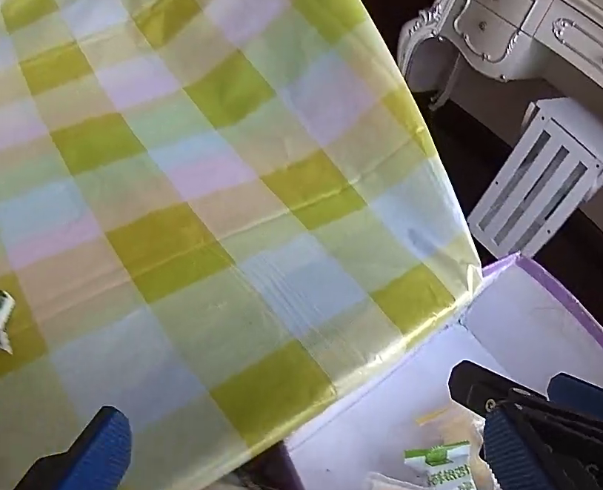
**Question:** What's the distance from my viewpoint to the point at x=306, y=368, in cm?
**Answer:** 22.4 centimeters.

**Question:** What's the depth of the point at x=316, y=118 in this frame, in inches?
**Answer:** 13.1 inches.

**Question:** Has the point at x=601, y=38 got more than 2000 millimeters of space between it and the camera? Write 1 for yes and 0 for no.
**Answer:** 0

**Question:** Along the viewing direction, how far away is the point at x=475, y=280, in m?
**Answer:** 0.304 meters.

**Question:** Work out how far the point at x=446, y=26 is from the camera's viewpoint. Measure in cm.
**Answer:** 129.0 centimeters.

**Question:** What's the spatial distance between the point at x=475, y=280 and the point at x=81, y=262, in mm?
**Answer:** 253 millimeters.

